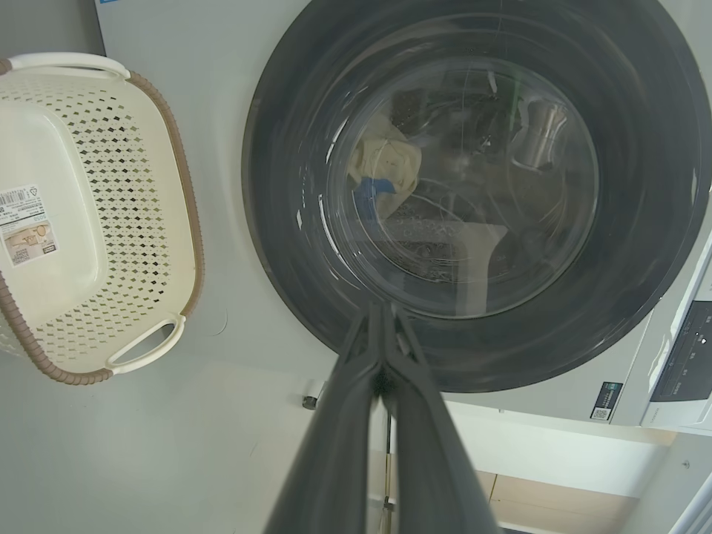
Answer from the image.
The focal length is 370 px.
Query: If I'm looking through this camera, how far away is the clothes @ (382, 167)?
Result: 47.0 cm
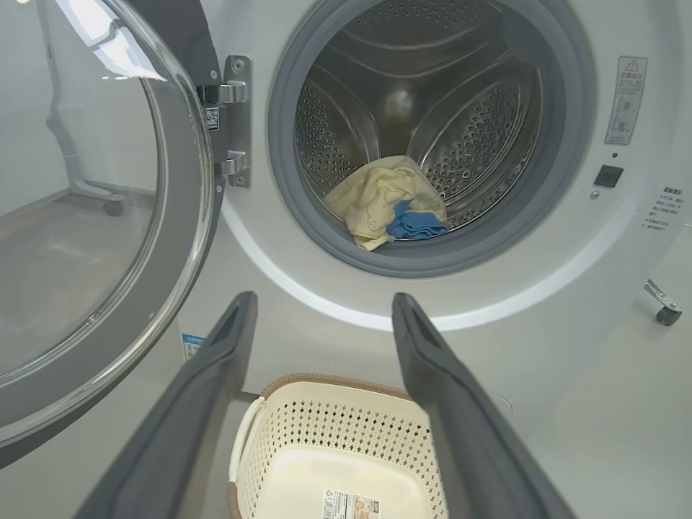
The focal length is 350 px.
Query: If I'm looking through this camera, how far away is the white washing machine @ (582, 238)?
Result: 39.9 cm
